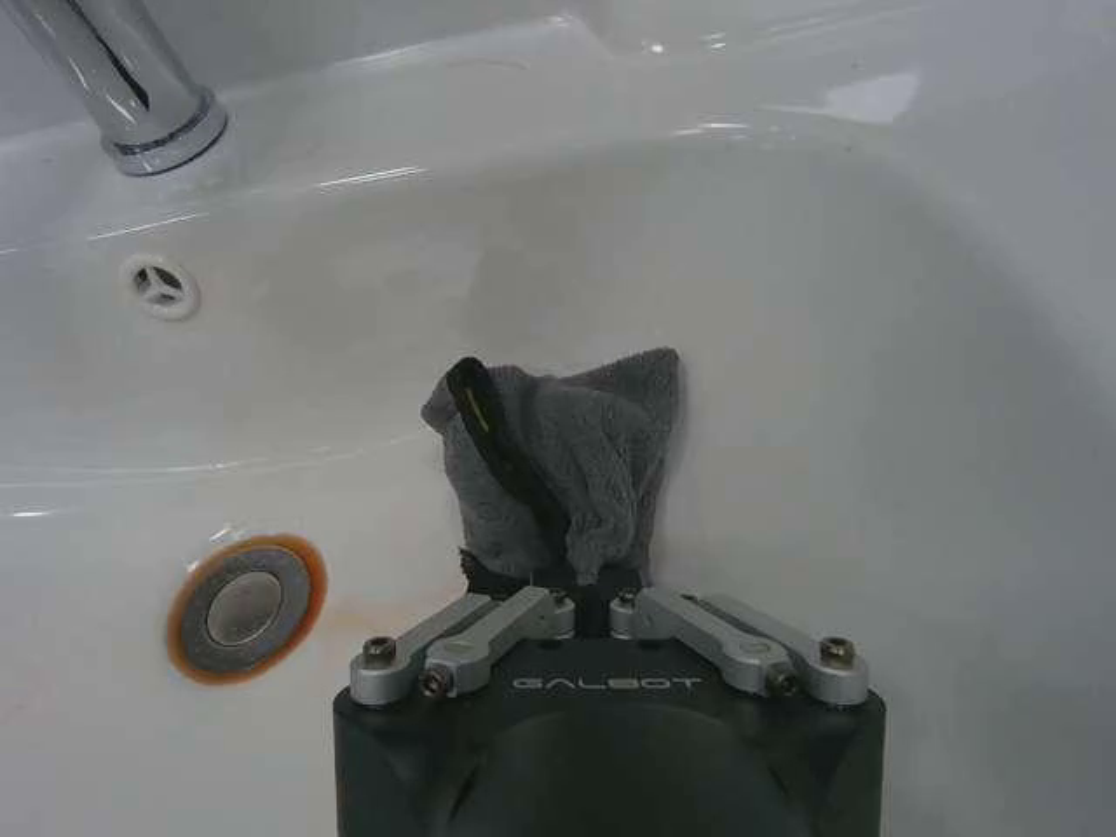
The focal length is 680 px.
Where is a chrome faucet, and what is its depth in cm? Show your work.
Pixel: (117, 81)
Edge pixels: (77, 95), (163, 33)
Span in pixels = √((163 - 77)² + (95 - 33)²) = 106 px
Actual span ≈ 4.0 cm
Distance from the camera = focal length · actual span / span in pixels = 680 · 4.0 / 106 = 25.7 cm
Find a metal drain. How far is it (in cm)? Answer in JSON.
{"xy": [241, 609], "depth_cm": 28.0}
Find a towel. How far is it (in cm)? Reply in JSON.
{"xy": [562, 464], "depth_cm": 21.3}
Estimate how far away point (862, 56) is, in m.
0.217
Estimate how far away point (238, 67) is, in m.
0.290
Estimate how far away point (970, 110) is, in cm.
19.0
